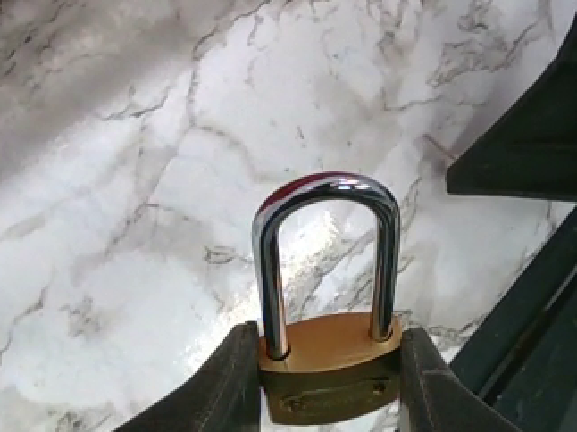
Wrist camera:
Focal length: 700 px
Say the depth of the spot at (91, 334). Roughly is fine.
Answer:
11 in
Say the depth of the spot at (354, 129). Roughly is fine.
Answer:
14 in
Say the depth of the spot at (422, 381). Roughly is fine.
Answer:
4 in
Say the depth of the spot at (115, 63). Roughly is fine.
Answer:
12 in
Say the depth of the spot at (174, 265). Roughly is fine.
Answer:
12 in
